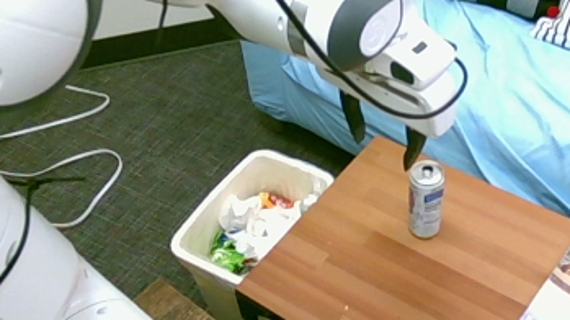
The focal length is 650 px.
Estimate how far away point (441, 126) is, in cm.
76.1
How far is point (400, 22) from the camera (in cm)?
65.8
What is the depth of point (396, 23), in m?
0.645
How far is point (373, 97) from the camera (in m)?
0.811
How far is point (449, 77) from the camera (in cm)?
74.1
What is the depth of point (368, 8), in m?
0.601
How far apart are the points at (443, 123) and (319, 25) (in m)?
0.221
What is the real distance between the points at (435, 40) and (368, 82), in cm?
10.8
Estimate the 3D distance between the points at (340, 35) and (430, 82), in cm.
16.2
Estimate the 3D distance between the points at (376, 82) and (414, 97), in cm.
5.6
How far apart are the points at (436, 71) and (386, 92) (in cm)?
9.0
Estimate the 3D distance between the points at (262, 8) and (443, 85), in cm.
22.5
